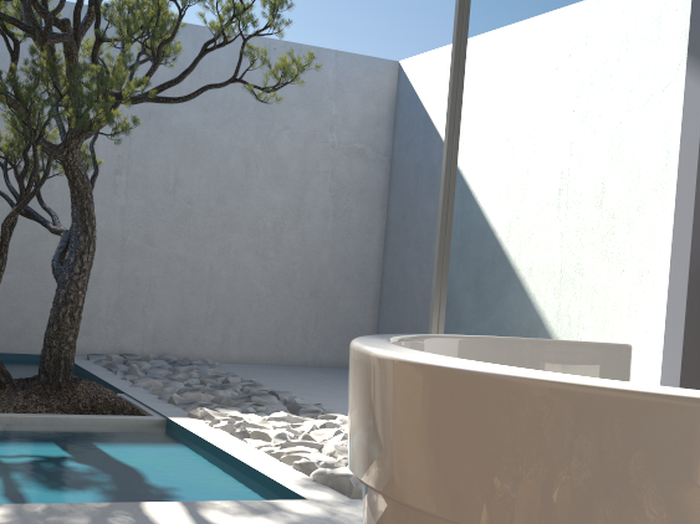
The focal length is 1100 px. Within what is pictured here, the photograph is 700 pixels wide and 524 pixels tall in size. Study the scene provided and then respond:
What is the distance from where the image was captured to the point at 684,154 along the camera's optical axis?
3.72 meters

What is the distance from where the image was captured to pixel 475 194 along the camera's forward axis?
344 cm

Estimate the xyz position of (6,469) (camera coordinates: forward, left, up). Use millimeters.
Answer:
(4222, 1300, -791)

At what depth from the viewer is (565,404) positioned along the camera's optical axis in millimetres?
848

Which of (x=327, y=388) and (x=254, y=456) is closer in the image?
(x=254, y=456)

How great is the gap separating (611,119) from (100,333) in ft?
19.7

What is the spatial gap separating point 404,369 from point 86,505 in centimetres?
274

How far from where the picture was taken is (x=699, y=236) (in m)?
3.66

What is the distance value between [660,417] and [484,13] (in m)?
2.79

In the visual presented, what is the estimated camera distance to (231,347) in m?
9.26

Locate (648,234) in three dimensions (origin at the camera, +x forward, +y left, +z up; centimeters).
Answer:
(372, -102, 10)

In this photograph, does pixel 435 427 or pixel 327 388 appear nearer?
pixel 435 427

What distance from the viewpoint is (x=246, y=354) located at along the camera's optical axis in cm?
931

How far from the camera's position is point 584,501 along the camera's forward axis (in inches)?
32.9

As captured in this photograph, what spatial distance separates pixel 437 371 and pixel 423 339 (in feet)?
1.44

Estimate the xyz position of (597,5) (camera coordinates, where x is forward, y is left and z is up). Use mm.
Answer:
(3614, -817, 848)

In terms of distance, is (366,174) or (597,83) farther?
(366,174)

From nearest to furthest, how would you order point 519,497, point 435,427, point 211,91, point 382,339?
point 519,497, point 435,427, point 382,339, point 211,91

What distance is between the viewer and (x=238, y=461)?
457cm

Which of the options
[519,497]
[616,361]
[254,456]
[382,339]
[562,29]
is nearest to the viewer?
[519,497]

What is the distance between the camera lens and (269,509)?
3629 mm

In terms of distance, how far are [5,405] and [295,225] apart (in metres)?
4.25

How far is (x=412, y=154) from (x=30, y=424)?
4851mm
